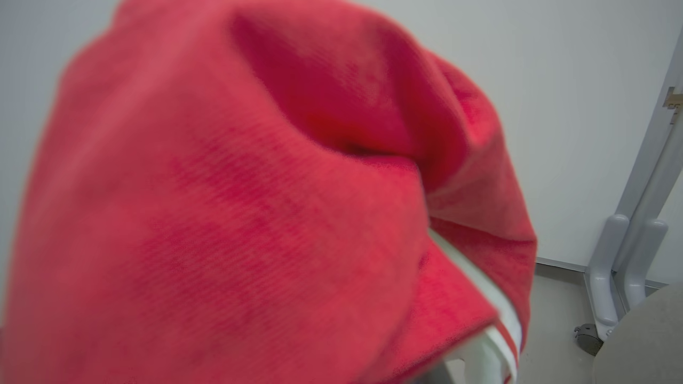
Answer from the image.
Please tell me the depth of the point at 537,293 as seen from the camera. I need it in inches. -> 25.8
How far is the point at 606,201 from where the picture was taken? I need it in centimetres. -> 53.8
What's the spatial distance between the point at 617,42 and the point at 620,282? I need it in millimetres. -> 507
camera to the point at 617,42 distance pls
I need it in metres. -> 0.426
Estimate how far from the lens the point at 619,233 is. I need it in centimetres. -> 53.9
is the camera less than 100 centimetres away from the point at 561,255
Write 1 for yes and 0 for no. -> 1
